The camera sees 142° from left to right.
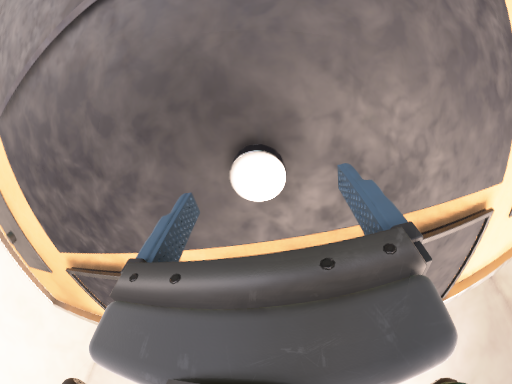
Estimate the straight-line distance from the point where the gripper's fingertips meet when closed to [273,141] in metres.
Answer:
0.059

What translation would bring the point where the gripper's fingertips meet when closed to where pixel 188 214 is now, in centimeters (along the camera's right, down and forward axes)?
(-5.5, 1.8, -0.8)

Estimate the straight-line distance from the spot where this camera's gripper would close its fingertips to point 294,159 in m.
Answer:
0.062

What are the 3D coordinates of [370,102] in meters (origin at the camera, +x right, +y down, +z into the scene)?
(0.109, -0.085, 0.163)

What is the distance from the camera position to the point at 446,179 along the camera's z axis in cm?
19.5

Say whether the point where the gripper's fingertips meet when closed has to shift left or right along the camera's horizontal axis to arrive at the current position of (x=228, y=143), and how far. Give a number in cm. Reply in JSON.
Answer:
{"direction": "left", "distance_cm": 3.2}

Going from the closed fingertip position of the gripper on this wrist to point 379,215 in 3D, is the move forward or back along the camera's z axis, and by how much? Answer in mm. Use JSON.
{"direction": "back", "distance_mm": 68}

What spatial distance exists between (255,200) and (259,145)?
53 mm

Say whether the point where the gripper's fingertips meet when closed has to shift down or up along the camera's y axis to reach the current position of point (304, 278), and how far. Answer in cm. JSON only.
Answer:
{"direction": "down", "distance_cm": 2.6}

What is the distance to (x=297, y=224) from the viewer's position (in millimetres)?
236

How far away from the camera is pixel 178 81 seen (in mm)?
162

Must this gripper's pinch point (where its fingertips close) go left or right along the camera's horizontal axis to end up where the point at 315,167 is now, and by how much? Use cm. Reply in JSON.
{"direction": "right", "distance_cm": 5.3}

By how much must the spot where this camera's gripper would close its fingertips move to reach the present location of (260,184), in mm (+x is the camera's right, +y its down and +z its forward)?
(-2, -5, 37)

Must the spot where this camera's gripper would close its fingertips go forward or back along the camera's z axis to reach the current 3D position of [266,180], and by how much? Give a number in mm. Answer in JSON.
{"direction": "forward", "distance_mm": 35}

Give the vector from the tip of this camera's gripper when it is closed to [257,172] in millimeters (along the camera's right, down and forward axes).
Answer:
(-5, -16, 31)

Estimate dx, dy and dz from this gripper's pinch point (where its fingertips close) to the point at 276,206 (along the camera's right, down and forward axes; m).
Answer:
(0.016, 0.017, 0.072)

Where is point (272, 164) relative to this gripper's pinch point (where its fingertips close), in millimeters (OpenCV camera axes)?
(8, -23, 27)

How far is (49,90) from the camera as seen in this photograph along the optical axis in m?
0.151

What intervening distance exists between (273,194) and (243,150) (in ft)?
0.164

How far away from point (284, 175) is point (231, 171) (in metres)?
0.048
